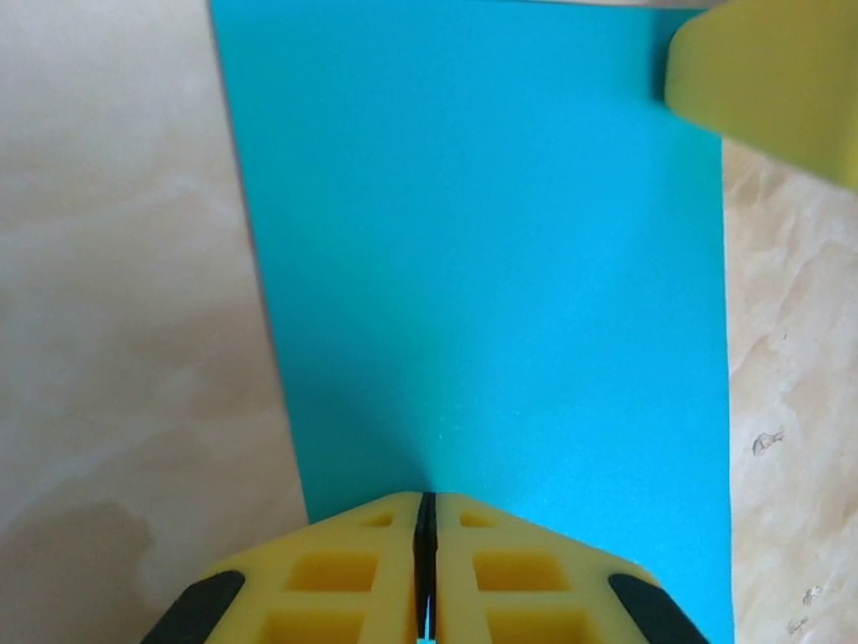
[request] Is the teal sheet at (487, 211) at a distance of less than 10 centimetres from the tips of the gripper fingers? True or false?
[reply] true
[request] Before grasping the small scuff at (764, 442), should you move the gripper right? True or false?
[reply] true
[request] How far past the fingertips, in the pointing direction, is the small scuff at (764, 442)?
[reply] 4.5 centimetres
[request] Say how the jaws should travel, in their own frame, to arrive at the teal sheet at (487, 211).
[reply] right 1.0 centimetres, up 5.0 centimetres, forward 1.9 centimetres
